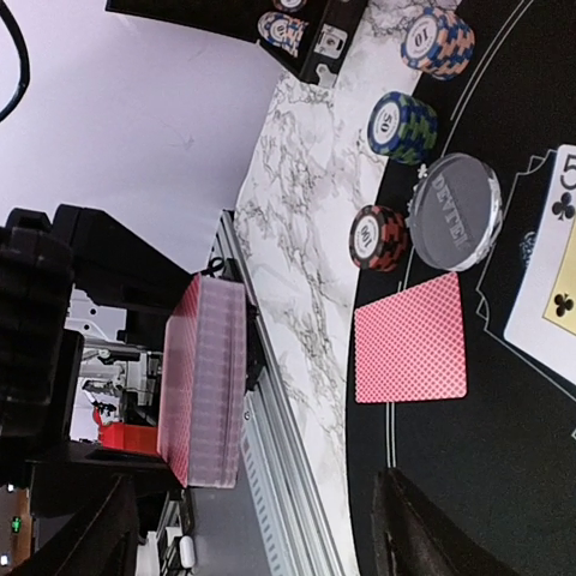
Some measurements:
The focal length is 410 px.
the red-backed card at (409, 333) distance (gripper tips): 6.1in.
